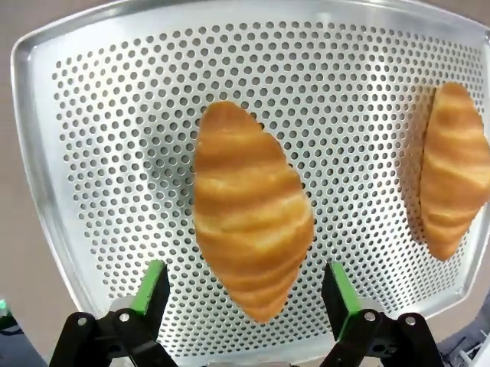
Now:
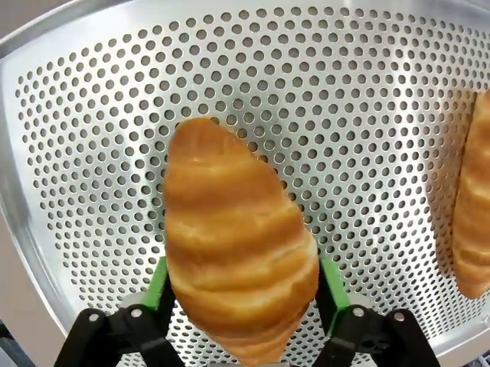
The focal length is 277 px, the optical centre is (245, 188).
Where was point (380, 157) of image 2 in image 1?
[357, 136]
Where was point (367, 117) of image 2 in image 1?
[346, 106]
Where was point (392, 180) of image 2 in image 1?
[367, 156]
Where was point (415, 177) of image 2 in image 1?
[385, 153]
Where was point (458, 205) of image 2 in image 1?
[423, 178]
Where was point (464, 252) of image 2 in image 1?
[431, 216]
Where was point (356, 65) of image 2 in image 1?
[338, 66]
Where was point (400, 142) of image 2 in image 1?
[372, 126]
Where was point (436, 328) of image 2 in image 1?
[414, 294]
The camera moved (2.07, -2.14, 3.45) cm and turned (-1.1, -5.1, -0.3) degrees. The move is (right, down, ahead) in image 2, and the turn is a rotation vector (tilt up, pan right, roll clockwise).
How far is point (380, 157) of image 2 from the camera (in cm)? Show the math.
In image 1: (357, 136)
Lens distortion: too large to triangulate
Depth ≈ 13.4 cm
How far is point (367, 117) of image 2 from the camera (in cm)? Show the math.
In image 1: (346, 106)
Lens distortion: too large to triangulate
Depth ≈ 12.7 cm
